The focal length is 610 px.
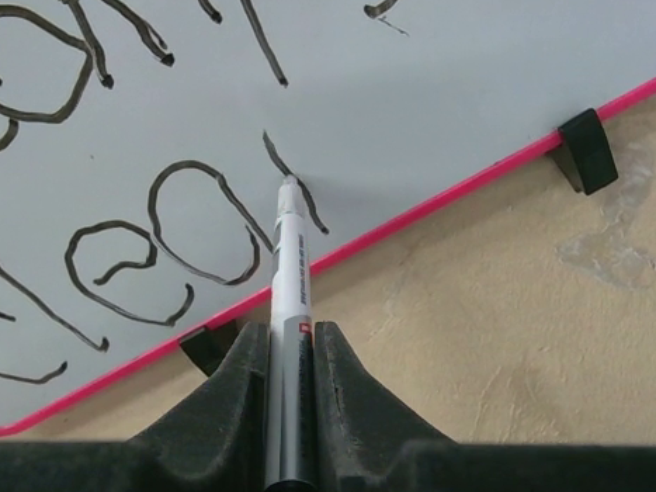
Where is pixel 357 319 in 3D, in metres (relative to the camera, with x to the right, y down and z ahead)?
(0.012, 0.030, 0.251)

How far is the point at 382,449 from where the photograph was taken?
0.245 feet

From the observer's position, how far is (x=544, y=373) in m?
0.23

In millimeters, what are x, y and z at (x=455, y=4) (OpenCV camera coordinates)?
(36, -69, 179)

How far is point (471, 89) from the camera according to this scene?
0.19m

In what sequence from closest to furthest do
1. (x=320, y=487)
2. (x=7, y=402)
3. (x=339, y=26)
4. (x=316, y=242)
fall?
1. (x=320, y=487)
2. (x=339, y=26)
3. (x=316, y=242)
4. (x=7, y=402)

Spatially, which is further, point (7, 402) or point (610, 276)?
point (7, 402)

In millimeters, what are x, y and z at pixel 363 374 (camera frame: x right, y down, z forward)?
(6, 23, 107)

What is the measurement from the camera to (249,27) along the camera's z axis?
0.18 meters

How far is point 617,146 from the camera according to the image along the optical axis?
0.794 feet

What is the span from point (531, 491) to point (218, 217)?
187mm

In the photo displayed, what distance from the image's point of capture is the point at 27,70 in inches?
7.01

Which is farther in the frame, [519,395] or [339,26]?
[519,395]

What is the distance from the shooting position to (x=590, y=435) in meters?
0.22

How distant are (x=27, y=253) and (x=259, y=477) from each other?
0.528ft

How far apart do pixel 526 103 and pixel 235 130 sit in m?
0.09

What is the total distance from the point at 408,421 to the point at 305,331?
0.05 metres

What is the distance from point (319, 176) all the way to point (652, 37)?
10.9cm

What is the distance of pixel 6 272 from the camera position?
217 millimetres

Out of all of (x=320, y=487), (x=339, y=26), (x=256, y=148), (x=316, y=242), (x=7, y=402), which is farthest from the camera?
(x=7, y=402)

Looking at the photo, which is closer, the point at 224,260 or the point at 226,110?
the point at 226,110

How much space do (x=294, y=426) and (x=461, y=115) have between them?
0.13 metres

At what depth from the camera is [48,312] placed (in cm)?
23.0
